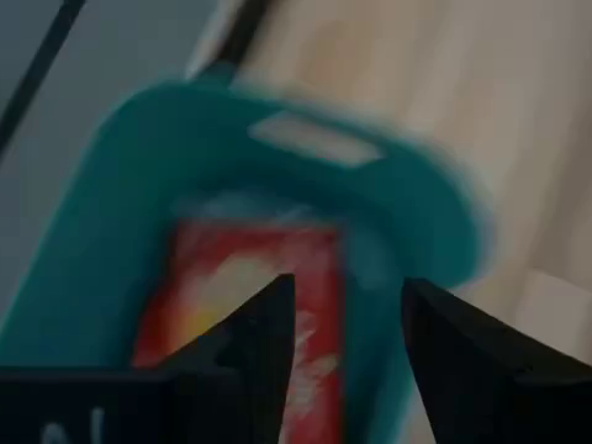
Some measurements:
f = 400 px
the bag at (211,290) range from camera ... 23.1 centimeters
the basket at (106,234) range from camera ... 20.7 centimeters
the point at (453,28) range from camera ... 29.5 centimeters
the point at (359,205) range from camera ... 25.4 centimeters
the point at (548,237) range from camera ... 26.2 centimeters
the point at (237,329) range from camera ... 7.2 centimeters
